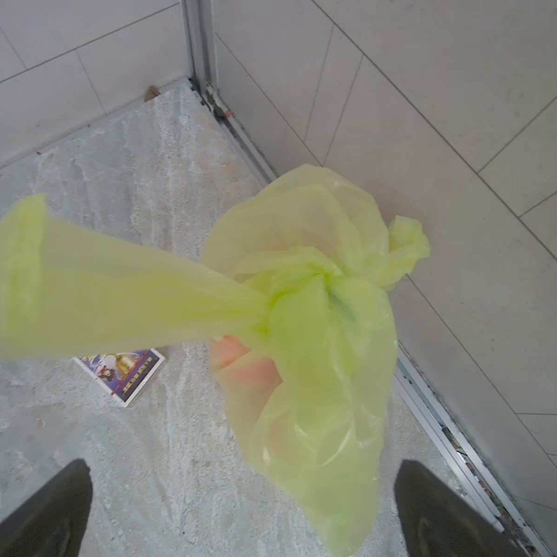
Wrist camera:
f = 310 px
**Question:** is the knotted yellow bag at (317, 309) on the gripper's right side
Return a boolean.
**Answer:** True

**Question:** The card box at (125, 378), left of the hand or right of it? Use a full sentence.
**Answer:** To line up with the card box at (125, 378), the gripper must shift left.

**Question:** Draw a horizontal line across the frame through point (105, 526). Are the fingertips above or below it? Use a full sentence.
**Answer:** In the frame, the fingertips are above point (105, 526).

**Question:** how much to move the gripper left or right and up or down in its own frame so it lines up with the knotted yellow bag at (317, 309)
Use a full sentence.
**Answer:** To center the knotted yellow bag at (317, 309) on the tool axis, the gripper moves 1.3 inches right and 0.8 inches up.

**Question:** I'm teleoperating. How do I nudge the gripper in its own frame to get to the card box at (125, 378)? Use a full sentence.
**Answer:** Measured from the fingertips in the tool frame, the card box at (125, 378) lies 4.9 inches left, 5.1 inches down and 7.5 inches forward.

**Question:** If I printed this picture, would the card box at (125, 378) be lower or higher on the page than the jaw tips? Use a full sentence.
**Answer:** The card box at (125, 378) is higher in the picture.

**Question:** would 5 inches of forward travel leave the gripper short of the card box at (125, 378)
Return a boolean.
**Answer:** True

